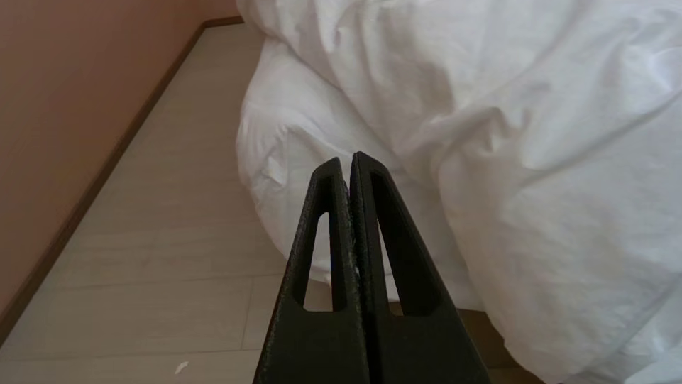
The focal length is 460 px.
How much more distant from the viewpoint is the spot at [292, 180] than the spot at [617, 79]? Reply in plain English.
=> By about 19.7 centimeters.
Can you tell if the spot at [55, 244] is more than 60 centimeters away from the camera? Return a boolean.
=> True
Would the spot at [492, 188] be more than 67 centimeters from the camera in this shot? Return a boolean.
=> False
